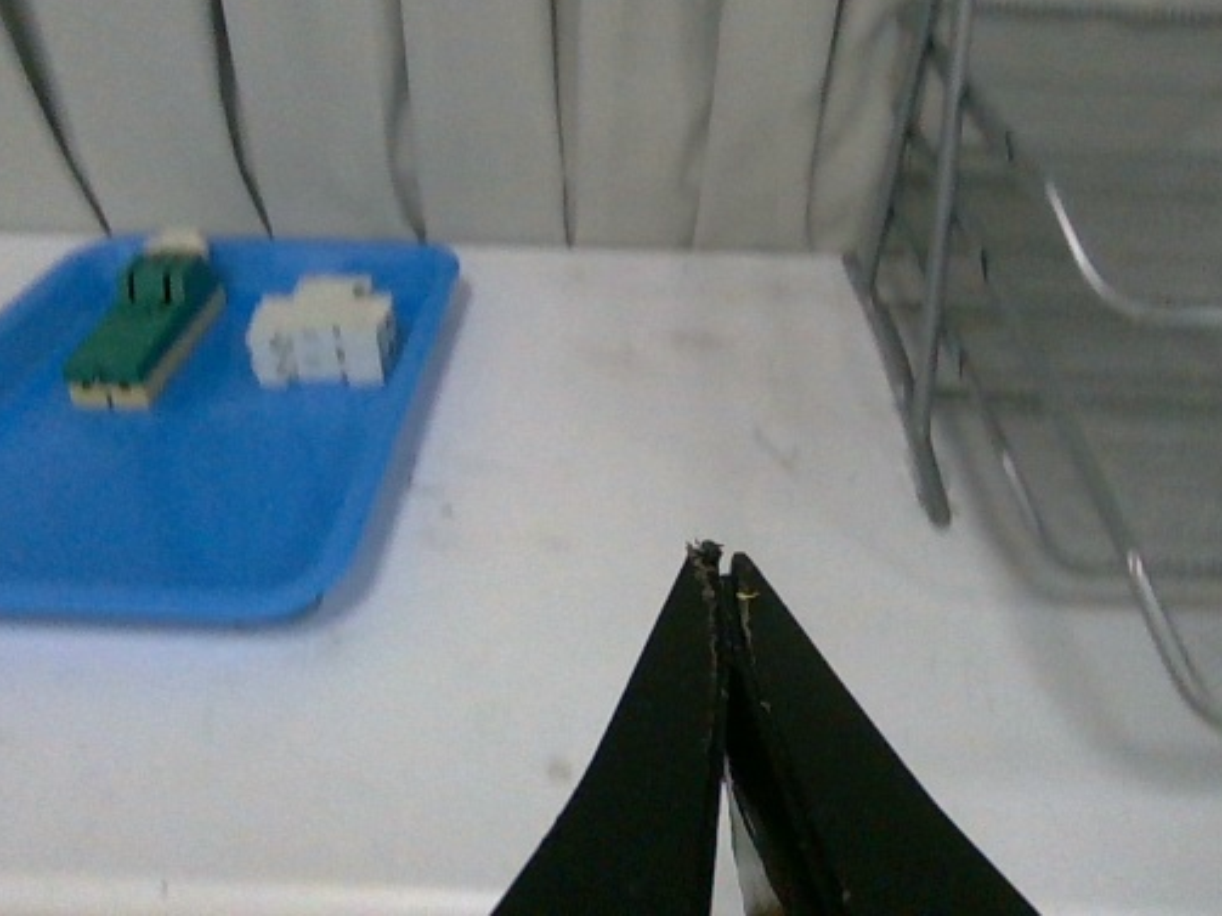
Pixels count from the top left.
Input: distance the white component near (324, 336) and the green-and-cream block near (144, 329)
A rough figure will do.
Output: I'd say 113 mm.
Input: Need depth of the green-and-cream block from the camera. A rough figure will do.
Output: About 580 mm from the camera.
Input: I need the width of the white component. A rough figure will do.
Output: That'd be about 84 mm.
